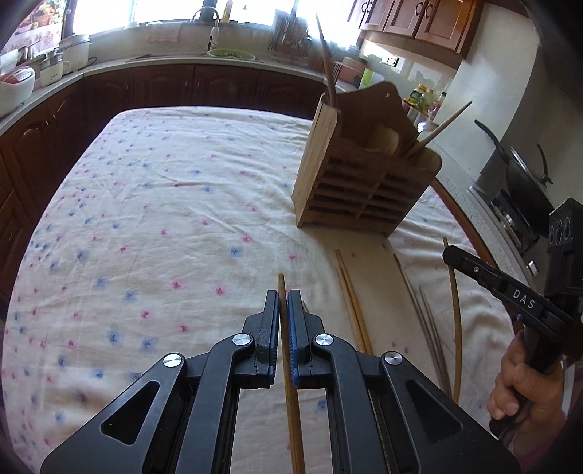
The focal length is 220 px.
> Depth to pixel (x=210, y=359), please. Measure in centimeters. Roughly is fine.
6 cm
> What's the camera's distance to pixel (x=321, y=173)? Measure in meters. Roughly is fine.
0.21 m
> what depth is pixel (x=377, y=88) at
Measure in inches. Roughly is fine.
8 in
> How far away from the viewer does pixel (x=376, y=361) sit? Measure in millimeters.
64 mm
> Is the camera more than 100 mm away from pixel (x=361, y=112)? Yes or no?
Yes
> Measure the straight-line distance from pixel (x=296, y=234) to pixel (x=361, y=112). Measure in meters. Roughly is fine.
0.16 m
